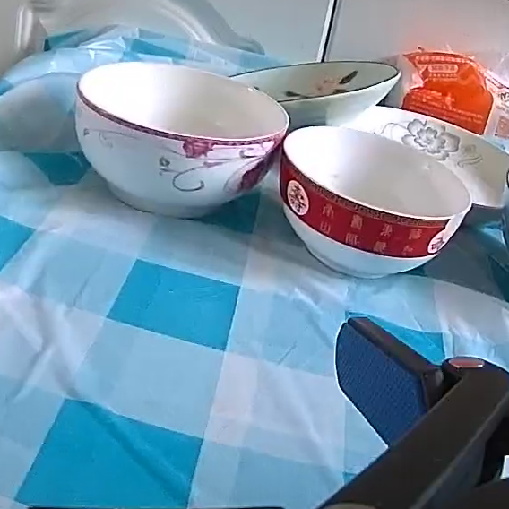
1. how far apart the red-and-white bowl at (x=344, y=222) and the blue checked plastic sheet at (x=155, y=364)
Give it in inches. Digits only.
4.5
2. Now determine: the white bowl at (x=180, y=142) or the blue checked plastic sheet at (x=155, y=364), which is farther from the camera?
white bowl
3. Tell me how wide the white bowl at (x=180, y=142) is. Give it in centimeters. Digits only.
10.7
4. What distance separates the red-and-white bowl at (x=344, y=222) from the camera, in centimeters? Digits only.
31.5
